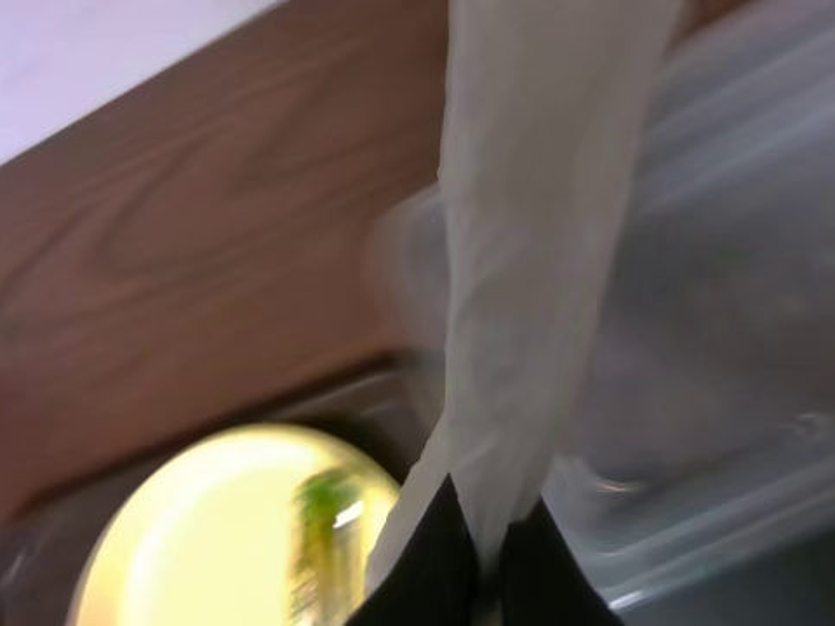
Along the approach axis, how far is the yellow plate seen at (193,548) ahead of the jaws? Answer in mm.
Looks like 130 mm.

Left or right: where is the yellow plate seen at (193,548) relative to the jaws?
Should be left.

For alignment with the yellow plate seen at (193,548), how much vertical motion in the tool frame does the gripper need? Answer in mm.
Nudge it 151 mm down.

